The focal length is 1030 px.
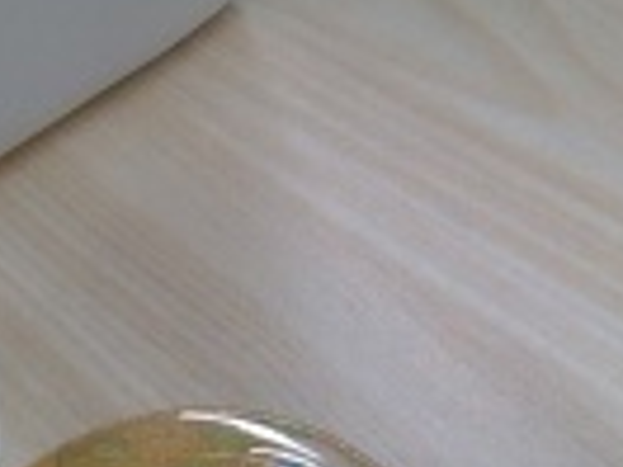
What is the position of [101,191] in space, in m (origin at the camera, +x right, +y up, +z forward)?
(-0.039, 0.008, 0.191)

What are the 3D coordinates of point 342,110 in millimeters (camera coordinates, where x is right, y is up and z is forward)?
(6, 24, 205)

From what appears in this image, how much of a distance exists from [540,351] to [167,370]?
2.45 inches

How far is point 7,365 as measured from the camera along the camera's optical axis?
167 mm

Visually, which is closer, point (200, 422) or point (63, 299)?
point (200, 422)

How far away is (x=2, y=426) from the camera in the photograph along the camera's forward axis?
0.526 feet

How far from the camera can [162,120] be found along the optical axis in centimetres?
20.2

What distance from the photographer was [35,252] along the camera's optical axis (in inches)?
7.15

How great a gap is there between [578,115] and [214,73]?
0.073 metres

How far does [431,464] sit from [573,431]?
0.94 inches

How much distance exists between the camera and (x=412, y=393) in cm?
16.6

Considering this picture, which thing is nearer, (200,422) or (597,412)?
(200,422)

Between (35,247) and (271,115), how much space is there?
0.053 m

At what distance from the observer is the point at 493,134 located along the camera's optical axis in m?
0.202

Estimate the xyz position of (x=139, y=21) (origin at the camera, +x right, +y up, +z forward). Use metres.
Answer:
(-0.033, 0.040, 0.197)

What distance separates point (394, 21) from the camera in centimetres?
22.2

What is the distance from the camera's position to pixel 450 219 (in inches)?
7.45

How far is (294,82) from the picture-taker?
21.0 centimetres

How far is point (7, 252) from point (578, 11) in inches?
5.11
